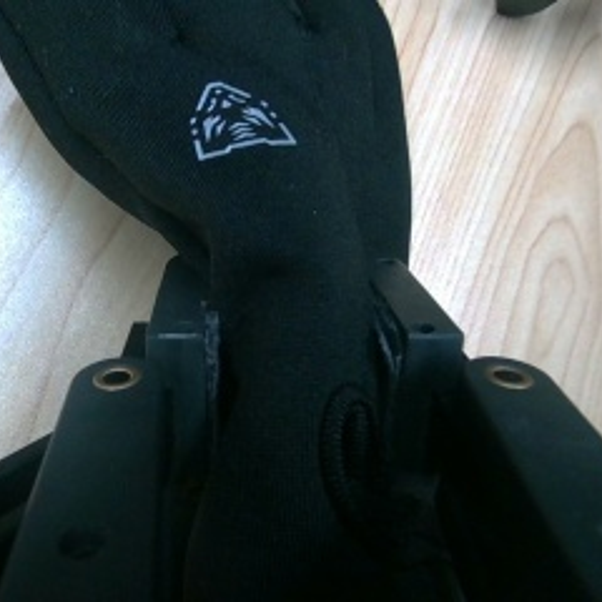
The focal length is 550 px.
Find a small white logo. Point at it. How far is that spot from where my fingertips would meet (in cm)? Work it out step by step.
Where the fingertips would meet: pixel (289, 310), depth ~ 11.2 cm
Small white logo: pixel (234, 121), depth ~ 9.5 cm
Forward = object depth - fingertip depth = 9.5 - 11.2 = -1.7 cm
Right of the fingertips ~ -1.1 cm
Down from the fingertips ~ -3.3 cm
Total distance = sqrt(forward**2 + right**2 + down**2) = sqrt((-1.7)**2 + (-1.1)**2 + (-3.3)**2) = 3.9 cm
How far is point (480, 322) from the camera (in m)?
0.140
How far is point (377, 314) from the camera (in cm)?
9.1
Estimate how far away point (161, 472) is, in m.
0.060
